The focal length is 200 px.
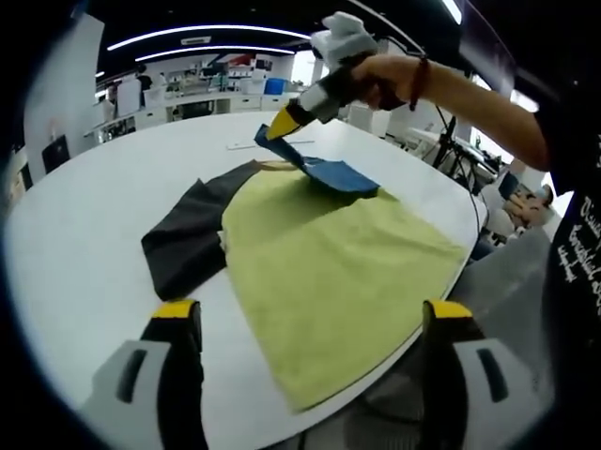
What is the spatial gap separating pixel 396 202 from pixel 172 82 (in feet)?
19.660

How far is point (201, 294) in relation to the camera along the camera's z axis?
0.186 meters

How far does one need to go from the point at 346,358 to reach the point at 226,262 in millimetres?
175

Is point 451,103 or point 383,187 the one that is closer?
point 451,103

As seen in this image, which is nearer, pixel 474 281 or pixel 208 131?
pixel 474 281

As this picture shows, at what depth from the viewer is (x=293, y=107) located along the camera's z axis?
8.18 inches

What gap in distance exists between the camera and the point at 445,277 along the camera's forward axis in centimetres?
25.2

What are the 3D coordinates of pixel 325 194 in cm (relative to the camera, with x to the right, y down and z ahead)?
(3.1, -5.1, 37.6)

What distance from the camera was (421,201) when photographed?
1.442 feet

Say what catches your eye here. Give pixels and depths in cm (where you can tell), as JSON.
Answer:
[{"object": "dark grey sleeve", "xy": [188, 239], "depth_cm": 23.3}, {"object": "blue sleeve", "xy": [329, 172], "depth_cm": 45.0}, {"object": "table", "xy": [84, 253]}, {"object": "garment", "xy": [329, 272], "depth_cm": 23.9}]

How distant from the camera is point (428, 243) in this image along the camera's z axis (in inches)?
12.18

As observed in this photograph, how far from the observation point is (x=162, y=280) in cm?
17.1

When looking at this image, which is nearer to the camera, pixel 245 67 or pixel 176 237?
pixel 176 237

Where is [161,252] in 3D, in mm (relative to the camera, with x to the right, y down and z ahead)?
(-196, 42, 206)

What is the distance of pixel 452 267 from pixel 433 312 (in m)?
0.264

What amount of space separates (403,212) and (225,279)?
34.5cm

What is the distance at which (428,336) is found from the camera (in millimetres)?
74

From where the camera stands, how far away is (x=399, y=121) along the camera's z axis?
4.328 metres
